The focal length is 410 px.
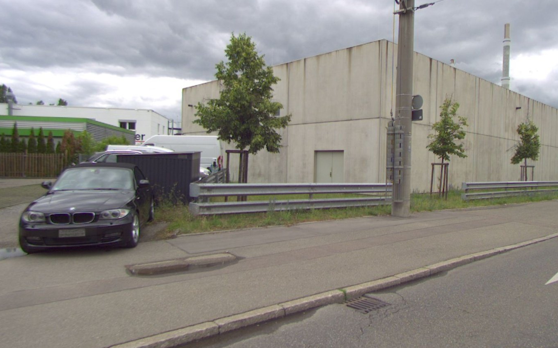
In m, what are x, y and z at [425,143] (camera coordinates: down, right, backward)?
(-1.65, 8.09, -21.92)

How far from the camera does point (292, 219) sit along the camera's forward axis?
33.5ft

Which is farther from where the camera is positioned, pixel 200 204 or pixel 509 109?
pixel 509 109

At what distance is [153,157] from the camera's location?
36.0 ft

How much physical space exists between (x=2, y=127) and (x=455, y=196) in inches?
1082

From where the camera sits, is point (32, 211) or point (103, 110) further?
point (103, 110)

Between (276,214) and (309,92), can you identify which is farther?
(309,92)

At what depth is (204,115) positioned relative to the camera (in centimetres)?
1204

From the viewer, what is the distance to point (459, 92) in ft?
79.8

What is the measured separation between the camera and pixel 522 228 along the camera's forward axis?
10217mm

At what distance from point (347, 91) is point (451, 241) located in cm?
1379

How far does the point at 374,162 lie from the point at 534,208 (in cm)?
721

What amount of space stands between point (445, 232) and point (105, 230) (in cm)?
707

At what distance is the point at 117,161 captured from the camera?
8.80 metres

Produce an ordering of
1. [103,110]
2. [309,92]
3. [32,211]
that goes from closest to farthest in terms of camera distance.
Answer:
1. [32,211]
2. [309,92]
3. [103,110]

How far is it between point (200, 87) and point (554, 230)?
26.9 m

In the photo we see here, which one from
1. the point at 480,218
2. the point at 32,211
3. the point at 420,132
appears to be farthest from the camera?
the point at 420,132

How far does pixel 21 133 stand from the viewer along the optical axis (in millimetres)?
27328

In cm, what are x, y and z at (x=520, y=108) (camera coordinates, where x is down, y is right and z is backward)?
(-502, 1925, -3117)

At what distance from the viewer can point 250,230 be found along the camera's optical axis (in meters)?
8.88

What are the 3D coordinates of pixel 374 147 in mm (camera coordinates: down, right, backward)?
(-1265, 4693, -19694)

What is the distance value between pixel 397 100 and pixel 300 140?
39.7ft

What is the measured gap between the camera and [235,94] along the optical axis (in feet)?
35.9
